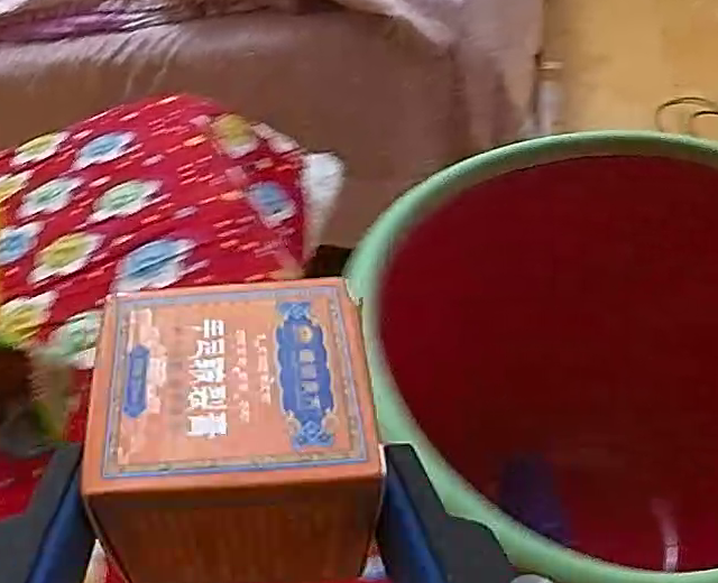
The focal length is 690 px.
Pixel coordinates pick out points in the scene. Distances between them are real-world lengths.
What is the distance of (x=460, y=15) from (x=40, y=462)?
70.7 centimetres

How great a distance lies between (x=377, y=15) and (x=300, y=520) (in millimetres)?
763

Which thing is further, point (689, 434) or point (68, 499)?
point (689, 434)

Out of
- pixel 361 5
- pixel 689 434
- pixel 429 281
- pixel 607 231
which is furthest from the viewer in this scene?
pixel 361 5

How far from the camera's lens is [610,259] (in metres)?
0.37

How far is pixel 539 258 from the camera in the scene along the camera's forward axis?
373mm

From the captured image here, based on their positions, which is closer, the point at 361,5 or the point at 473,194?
the point at 473,194

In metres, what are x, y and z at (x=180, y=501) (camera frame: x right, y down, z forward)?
(-0.026, 0.032, 0.098)

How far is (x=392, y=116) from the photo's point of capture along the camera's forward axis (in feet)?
2.77

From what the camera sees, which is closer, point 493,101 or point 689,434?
point 689,434

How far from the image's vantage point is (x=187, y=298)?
0.12m

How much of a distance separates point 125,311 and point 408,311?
0.686ft

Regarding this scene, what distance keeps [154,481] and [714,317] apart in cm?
34.9

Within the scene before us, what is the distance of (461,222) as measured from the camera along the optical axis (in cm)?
34.0

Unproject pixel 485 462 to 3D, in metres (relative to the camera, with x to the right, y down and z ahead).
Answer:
(0.087, 0.113, 0.448)

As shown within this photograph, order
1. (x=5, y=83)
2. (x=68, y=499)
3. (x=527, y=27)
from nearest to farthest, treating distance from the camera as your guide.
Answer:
1. (x=68, y=499)
2. (x=5, y=83)
3. (x=527, y=27)

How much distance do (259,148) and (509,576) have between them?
0.48 metres

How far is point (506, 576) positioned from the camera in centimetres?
8.6

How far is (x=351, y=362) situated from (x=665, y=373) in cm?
34.3

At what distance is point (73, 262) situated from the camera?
34.4cm

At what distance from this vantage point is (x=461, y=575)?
8.6cm

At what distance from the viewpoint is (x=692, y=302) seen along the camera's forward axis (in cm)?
36.2

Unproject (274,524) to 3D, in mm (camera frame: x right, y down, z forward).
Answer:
(-13, 37, 105)
